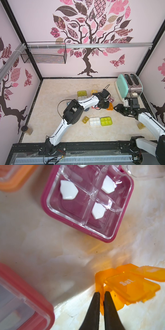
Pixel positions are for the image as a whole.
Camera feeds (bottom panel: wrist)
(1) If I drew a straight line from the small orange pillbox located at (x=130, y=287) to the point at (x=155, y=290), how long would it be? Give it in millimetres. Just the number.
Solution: 21
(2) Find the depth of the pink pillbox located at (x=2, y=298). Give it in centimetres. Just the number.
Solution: 8.4
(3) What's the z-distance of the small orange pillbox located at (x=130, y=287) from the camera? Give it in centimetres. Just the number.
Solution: 7.7
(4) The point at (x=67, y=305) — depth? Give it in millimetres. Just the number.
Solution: 107
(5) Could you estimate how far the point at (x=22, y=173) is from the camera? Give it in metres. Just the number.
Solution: 0.068
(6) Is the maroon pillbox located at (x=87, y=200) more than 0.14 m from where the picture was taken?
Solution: No
